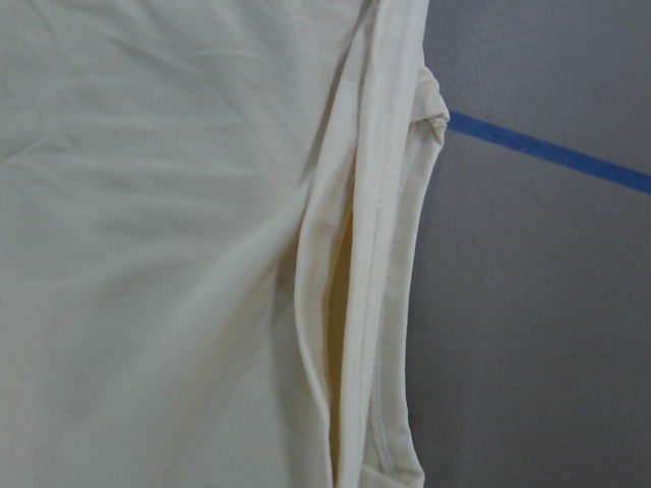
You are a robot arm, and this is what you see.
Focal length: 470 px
Could you estimate how far pixel (x=610, y=140) is from the camera? In cm, please.
Answer:
Approx. 24.8 cm
Let me know the depth of pixel (x=591, y=330). In cm, please.
Answer:
Approx. 22.8 cm
What is the distance between pixel (x=610, y=140) and pixel (x=452, y=382), measured point to point? In cm, please.
Answer:
Approx. 15.4 cm
Checking: how far is pixel (x=591, y=330) from pixel (x=36, y=385)? In cm, please.
Answer:
Approx. 24.8 cm
